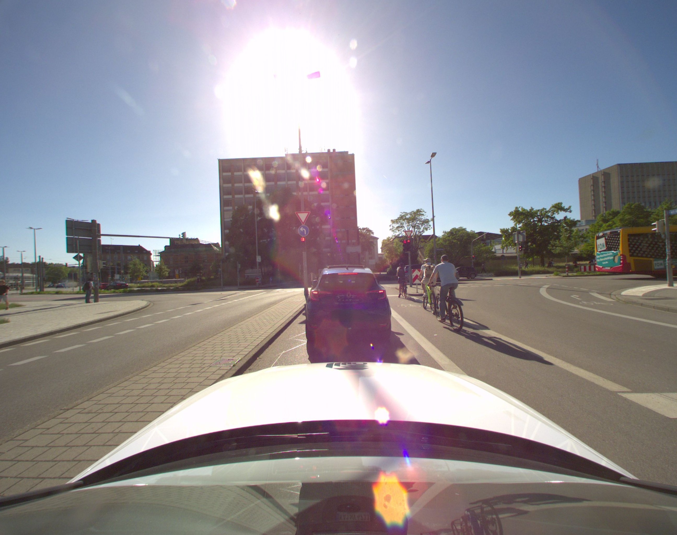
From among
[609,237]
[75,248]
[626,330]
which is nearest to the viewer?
[626,330]

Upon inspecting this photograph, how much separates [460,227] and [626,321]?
43.9 meters

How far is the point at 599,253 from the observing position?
1724 cm

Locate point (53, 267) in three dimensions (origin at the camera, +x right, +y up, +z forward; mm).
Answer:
(-62746, -320, 54899)

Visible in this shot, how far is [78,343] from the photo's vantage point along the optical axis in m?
6.21

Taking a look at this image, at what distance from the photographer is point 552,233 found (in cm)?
4186

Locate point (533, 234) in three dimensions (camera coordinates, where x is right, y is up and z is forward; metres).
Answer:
(33.01, 5.33, 43.82)

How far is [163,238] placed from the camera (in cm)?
2453

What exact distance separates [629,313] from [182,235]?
32.5 m

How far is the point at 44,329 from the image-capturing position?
7985 millimetres

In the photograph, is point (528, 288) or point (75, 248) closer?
point (528, 288)

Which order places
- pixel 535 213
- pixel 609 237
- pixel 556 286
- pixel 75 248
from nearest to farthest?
pixel 556 286 → pixel 609 237 → pixel 75 248 → pixel 535 213

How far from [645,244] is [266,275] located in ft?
206

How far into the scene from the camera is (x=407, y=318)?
7.54 meters

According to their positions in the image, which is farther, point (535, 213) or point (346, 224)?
point (346, 224)

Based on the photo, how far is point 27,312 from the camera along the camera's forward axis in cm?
1447

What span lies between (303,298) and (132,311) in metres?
7.99

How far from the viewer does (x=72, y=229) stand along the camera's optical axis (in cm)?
1846

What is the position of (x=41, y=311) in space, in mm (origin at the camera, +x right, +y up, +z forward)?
(-16879, -2533, 14188)

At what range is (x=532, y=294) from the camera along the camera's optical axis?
11987 mm

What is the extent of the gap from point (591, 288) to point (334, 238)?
69.4 metres

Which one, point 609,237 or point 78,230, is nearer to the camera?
point 609,237

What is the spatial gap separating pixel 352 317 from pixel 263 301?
886 cm
